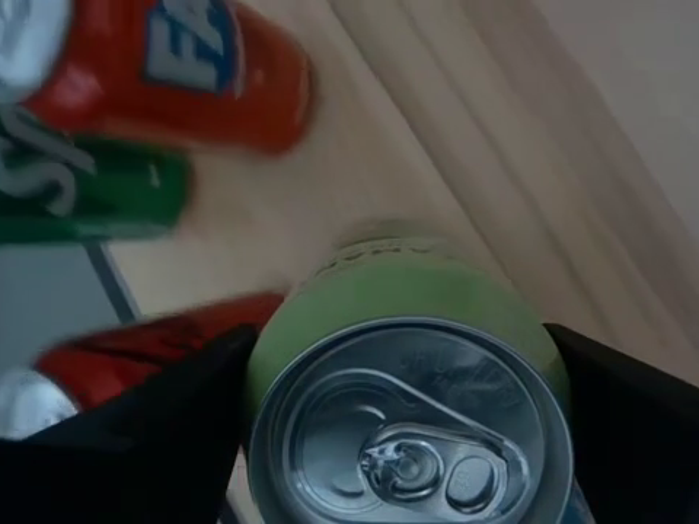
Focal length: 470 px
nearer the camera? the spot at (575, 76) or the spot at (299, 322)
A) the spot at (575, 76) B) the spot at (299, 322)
B
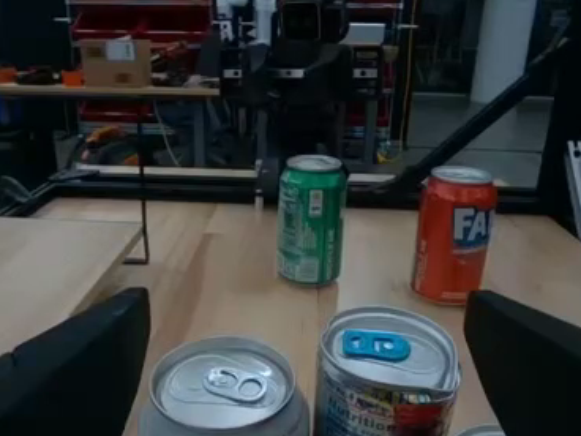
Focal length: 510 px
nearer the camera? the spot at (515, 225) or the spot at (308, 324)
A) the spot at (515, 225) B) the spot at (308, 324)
B
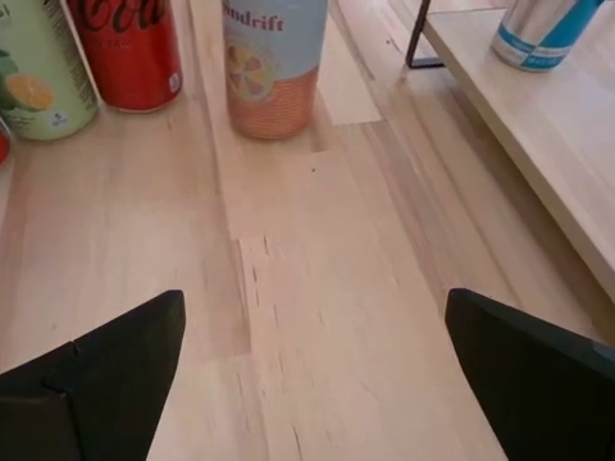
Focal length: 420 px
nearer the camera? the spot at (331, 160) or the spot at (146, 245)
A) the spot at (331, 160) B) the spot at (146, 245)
B
